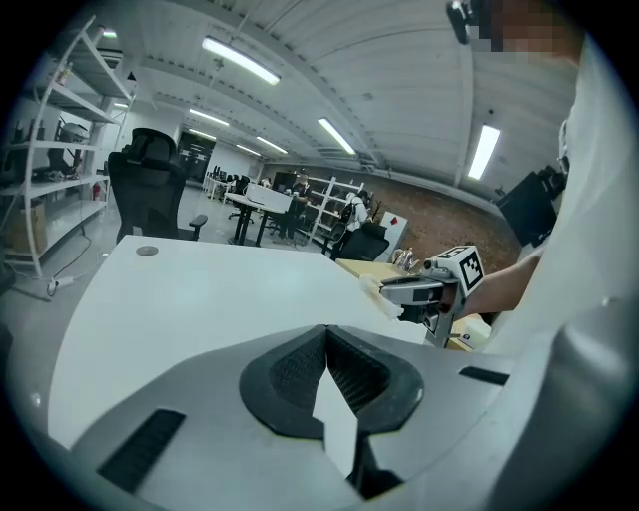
[request] Give the depth of the table at [201, 289] relative to the camera. (Unit: inches) Number only.
[reply] 9.8
[request] Give the depth of the surface at [271, 252] relative to the camera. (Unit: inches) Number only.
[reply] 22.3
[request] Give the depth of the surface at [254, 152] relative to the camera. (Unit: inches) Number only.
[reply] 181.6
[request] Give the depth of the surface at [322, 293] relative to the camera. (Unit: inches) Number only.
[reply] 17.0
[request] Give the depth of the surface at [432, 222] relative to the camera. (Unit: inches) Number only.
[reply] 117.1
[request] Give the depth of the surface at [240, 255] relative to the camera. (Unit: inches) Number only.
[reply] 17.6
[request] Estimate depth: the surface at [391, 248]. (Unit: inches) Number only.
[reply] 117.7
